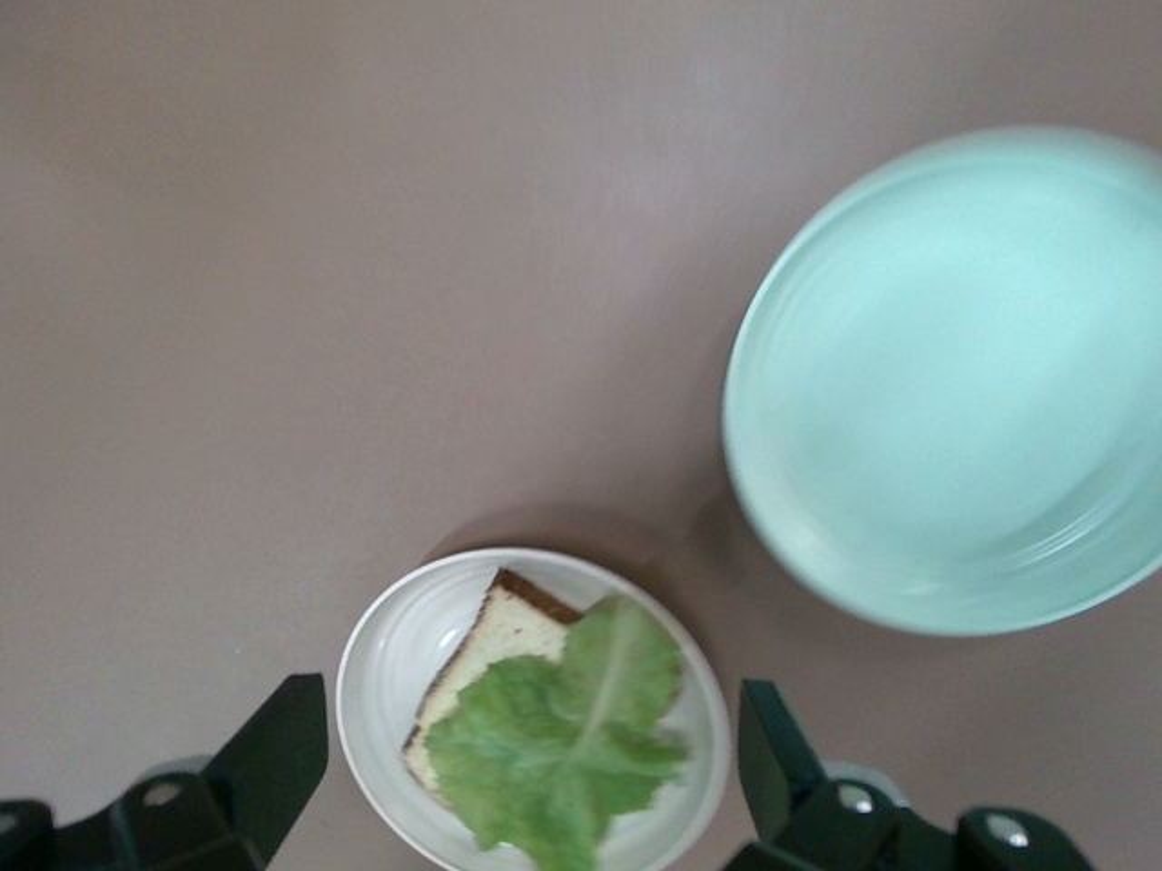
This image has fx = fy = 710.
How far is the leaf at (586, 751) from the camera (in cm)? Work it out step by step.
Actual size ≈ 10.5 cm
Endpoints: (498, 663), (643, 808)
Size in the image = sqrt((643 - 498)^2 + (808 - 663)^2) = 205 px
Depth = focal length * actual size / size in the image = 710 * 10.5 / 205 = 36.4 cm
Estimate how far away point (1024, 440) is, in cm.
29.9
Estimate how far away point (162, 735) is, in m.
0.42
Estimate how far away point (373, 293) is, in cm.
33.4
